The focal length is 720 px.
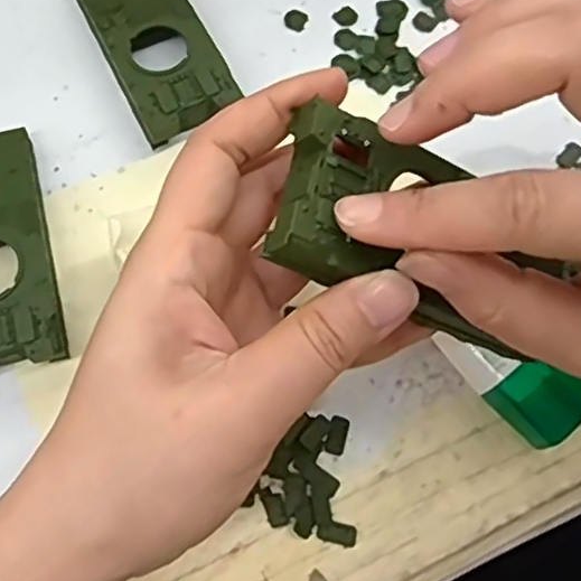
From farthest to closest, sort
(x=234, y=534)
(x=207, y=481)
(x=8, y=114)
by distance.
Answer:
1. (x=8, y=114)
2. (x=234, y=534)
3. (x=207, y=481)

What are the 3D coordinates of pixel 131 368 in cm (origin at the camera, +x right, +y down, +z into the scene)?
(-4.0, 1.9, 17.8)

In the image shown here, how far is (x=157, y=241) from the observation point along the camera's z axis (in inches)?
7.34

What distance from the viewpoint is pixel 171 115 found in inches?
11.81

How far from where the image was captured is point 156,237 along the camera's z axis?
0.187 metres

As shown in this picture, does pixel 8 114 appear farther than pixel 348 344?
Yes

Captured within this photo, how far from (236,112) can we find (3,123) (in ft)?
0.526

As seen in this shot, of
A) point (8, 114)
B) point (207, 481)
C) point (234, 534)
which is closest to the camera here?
point (207, 481)

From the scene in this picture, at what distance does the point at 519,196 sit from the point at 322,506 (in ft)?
0.519

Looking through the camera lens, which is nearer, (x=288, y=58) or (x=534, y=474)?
(x=534, y=474)

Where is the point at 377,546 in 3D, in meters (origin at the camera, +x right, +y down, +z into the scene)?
(0.030, 0.092, 0.281)

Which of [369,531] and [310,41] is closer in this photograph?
[369,531]

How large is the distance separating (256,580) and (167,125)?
182 mm

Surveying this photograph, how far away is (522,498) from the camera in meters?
0.293

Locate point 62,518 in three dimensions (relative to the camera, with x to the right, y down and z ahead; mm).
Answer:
(-57, 55, 179)

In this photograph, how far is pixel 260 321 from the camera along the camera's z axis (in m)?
0.221

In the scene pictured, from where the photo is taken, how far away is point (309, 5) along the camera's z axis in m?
0.346

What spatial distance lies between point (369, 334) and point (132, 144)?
17.0 centimetres

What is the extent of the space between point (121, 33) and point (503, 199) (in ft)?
0.696

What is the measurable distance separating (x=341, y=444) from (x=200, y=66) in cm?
17.0

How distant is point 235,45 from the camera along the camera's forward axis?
336 millimetres

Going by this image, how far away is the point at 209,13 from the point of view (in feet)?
1.103

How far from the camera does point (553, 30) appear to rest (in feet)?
0.505
